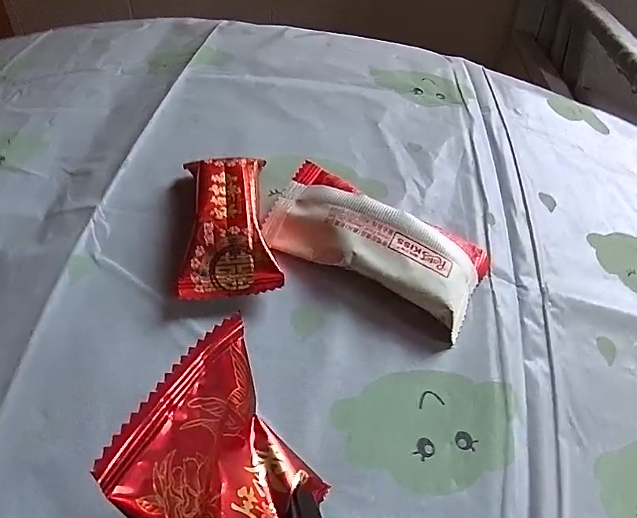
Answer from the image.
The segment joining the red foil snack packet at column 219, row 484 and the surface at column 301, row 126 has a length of 8 in.
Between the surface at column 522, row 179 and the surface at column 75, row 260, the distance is 9 in.
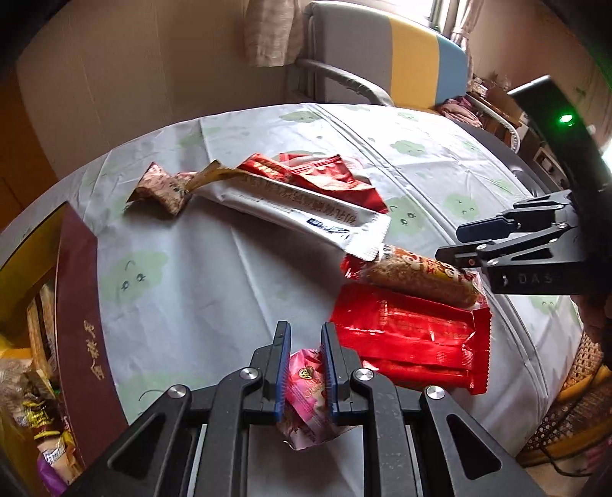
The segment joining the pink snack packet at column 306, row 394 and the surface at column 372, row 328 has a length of 2 in.
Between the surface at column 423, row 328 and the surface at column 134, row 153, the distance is 15 in.
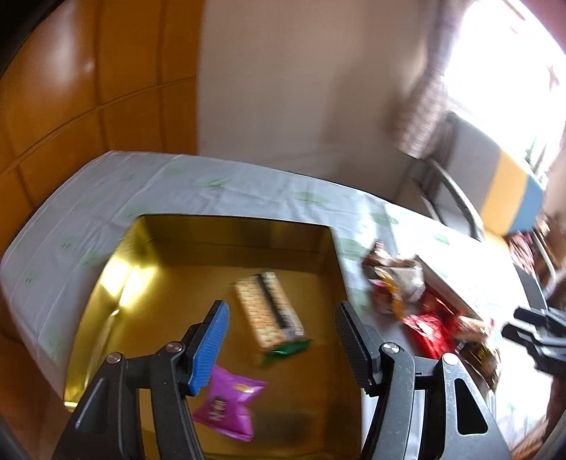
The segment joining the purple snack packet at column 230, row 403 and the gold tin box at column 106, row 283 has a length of 8 in.
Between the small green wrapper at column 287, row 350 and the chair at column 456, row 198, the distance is 36 in.
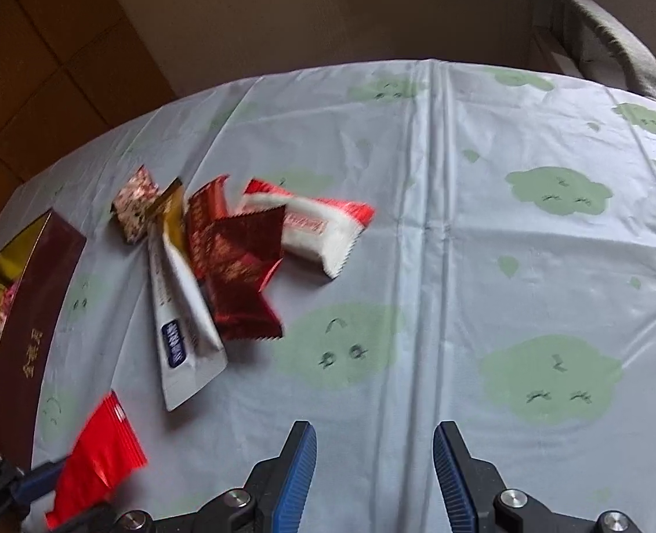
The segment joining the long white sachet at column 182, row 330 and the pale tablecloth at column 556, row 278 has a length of 8 in.
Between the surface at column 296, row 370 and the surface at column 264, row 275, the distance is 2 in.
